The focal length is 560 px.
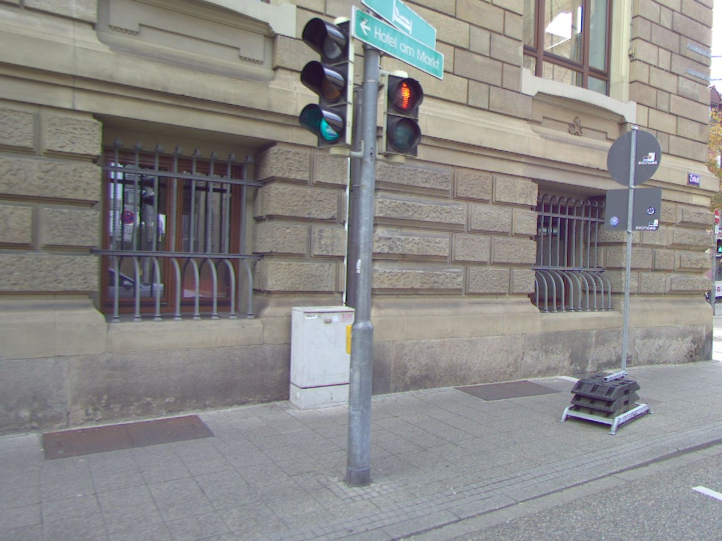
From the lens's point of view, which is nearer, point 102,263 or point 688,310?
point 102,263

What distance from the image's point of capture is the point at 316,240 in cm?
625

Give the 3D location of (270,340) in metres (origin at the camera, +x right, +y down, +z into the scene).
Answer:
(-0.94, 0.71, 5.94)

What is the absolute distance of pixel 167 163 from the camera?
6183mm

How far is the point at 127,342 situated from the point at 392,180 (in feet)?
10.6

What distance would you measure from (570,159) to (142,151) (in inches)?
223

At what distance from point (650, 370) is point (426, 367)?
153 inches

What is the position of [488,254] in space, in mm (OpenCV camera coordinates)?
(1693, -198, 7288)

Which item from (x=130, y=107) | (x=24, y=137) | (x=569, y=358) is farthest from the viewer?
(x=569, y=358)

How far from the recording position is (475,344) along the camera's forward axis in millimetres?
7129

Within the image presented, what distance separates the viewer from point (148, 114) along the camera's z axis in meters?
5.43

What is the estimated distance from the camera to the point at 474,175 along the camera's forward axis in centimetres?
711

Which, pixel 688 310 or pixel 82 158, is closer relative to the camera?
pixel 82 158

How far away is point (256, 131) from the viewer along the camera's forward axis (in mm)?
5923

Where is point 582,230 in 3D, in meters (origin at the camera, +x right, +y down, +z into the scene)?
(3.77, -0.65, 9.31)

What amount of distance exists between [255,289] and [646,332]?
6495mm

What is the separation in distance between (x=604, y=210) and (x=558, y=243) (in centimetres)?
357

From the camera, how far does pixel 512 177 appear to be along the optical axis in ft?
24.5

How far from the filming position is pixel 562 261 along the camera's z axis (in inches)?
370

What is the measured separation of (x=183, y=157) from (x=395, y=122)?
320 centimetres

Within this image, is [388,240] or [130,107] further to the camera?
[388,240]

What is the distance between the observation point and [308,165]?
621 centimetres

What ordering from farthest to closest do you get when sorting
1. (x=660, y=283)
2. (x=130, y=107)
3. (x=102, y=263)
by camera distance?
1. (x=660, y=283)
2. (x=102, y=263)
3. (x=130, y=107)
